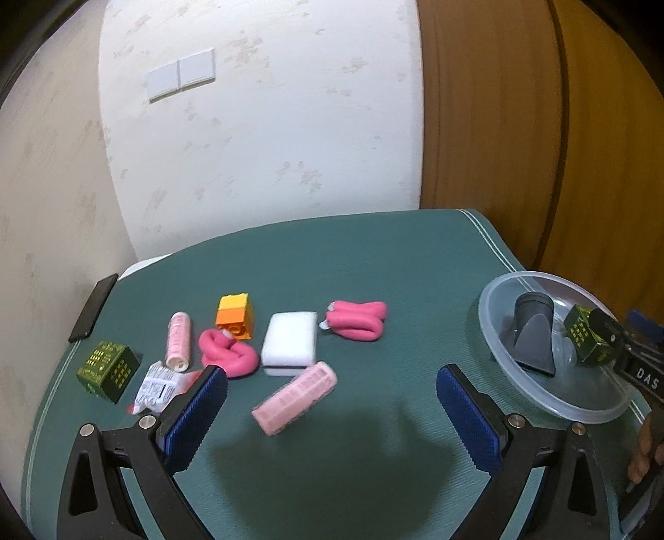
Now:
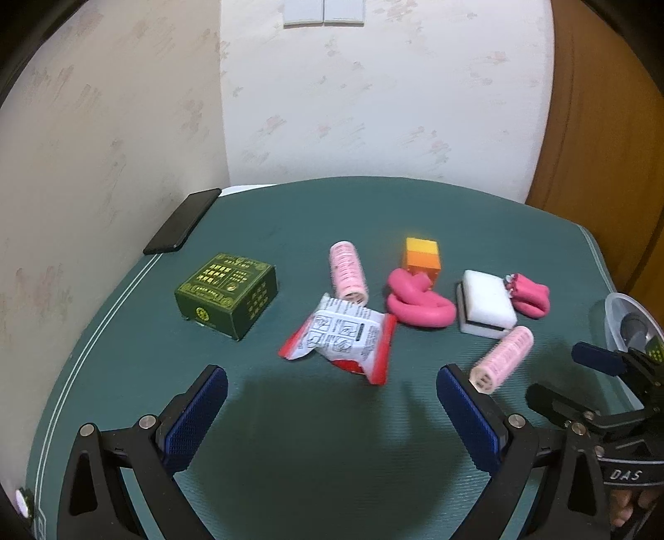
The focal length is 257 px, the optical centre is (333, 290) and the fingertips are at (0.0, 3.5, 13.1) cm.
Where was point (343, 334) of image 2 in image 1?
[152, 394]
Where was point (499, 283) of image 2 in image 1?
[306, 319]
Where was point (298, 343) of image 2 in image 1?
[134, 402]
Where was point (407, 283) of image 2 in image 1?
[209, 342]
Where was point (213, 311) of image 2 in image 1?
[94, 386]
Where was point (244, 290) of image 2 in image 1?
[107, 368]
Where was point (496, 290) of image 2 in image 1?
[296, 329]
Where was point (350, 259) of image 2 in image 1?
[177, 329]
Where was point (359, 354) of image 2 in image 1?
[159, 407]
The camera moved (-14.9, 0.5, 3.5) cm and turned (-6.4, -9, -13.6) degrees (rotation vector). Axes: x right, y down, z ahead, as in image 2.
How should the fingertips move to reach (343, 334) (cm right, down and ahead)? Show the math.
Match in image 1: (152, 394)
Lens distortion: too large to triangulate
Depth: about 16.5 cm
Right of the camera = (x - centre x) * depth / focal length = (343 - 333) * 16.5 / 257 = 0.6 cm
Down from the camera = (y - centre y) * depth / focal length = (334 - 290) * 16.5 / 257 = 2.8 cm
Offset = (right, down, depth) - fingertips = (0.6, 2.8, 16.5) - (0.0, 3.5, 13.1) = (0.6, -0.7, 3.4) cm
If I closed now, would that point be between the fingertips? no
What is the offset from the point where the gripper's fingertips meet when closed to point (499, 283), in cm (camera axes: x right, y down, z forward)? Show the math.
Match in image 1: (306, 319)
Lens distortion: too large to triangulate
Depth: about 20.8 cm
Right of the camera: about 15.8 cm
Down from the camera: about -0.7 cm
Offset = (right, down, depth) - fingertips = (15.8, -0.7, 20.8) - (0.0, 3.5, 13.1) = (15.8, -4.2, 7.7) cm
If I closed now, would that point be between the fingertips? no
